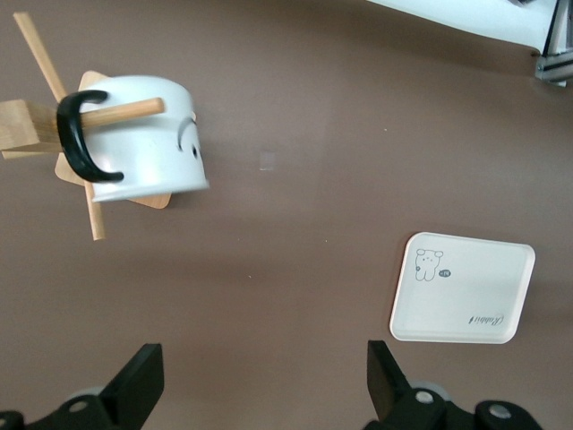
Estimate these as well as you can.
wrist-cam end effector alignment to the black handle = 12.3 cm left; 9.1 cm up
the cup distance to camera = 25.1 cm
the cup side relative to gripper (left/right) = left
